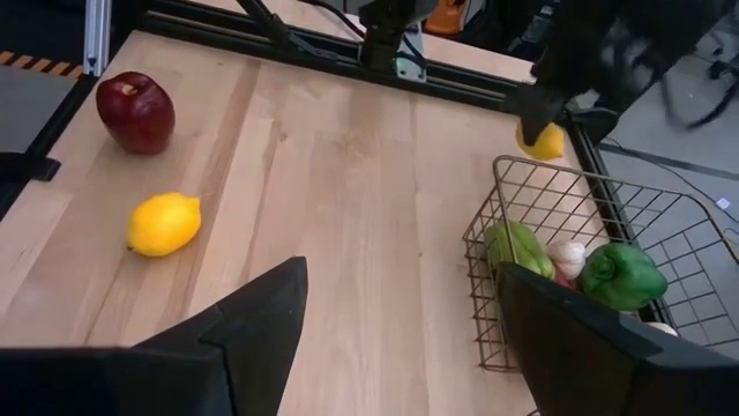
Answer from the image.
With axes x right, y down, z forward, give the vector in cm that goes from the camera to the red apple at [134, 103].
(-23.7, -10.6, 36.9)
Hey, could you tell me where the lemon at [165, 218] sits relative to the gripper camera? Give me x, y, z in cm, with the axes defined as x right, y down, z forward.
(-18.9, 0.9, 34.1)
